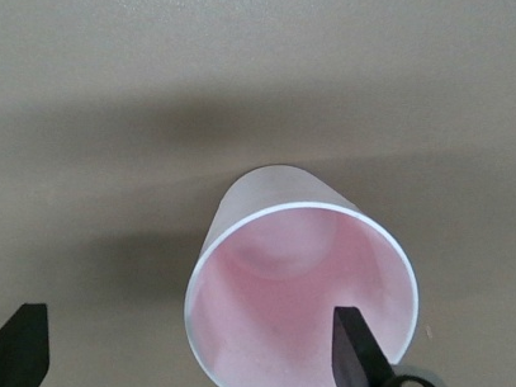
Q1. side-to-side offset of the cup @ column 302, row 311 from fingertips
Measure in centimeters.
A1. Just about 4.4 cm right.

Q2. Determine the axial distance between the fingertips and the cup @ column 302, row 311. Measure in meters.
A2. Approx. 0.045 m.

